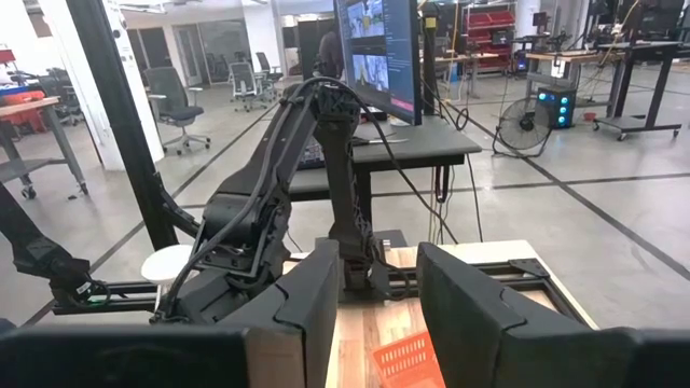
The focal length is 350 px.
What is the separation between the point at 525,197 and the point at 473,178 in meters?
0.547

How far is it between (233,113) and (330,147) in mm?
5573

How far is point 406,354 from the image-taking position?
1.783 feet

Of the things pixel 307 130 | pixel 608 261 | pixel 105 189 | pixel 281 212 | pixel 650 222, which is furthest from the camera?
pixel 105 189

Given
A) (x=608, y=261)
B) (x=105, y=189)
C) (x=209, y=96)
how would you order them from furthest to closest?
(x=209, y=96) → (x=105, y=189) → (x=608, y=261)

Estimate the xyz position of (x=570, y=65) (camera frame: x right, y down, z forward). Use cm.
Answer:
(302.1, -174.3, 464.4)

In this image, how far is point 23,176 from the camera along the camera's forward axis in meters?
3.614

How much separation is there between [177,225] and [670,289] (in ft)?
7.925

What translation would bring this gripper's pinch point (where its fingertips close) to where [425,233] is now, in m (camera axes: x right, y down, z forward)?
(0.570, 0.257, 2.432)

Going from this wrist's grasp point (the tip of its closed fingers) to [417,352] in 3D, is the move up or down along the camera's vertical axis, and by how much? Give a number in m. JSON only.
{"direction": "down", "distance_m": 0.231}

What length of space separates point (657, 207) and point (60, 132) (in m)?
5.283

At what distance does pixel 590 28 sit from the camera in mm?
4525

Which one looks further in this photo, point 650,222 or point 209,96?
point 209,96

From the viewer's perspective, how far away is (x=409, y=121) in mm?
947

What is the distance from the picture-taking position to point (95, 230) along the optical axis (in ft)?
9.715

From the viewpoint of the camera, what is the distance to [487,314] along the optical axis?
63mm

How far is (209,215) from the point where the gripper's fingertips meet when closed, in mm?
270

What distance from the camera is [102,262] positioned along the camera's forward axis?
2.509 m

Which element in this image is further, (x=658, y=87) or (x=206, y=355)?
(x=658, y=87)

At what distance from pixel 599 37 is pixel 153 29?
19.254ft

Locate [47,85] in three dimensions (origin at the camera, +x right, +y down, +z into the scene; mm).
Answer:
(-3239, -1195, 3780)

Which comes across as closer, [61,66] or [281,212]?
[281,212]

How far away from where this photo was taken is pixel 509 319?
0.060 m

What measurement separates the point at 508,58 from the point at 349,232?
5942 mm

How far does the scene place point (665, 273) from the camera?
1969 mm

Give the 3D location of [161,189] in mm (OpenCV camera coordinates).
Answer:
(-325, -11, 615)

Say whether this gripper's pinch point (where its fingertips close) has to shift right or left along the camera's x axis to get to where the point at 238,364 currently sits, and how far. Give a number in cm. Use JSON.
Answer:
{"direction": "left", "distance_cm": 2.1}
